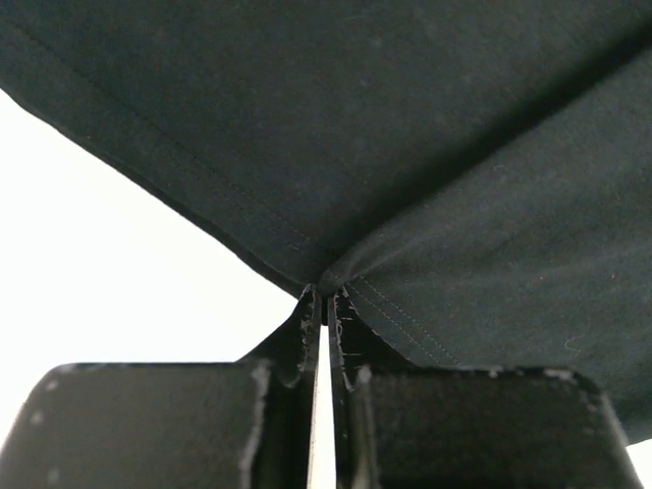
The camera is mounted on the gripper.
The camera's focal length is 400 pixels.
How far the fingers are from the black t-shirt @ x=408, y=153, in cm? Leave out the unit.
5.9

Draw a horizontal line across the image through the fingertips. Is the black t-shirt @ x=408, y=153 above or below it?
above

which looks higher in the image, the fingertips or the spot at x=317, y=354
the fingertips

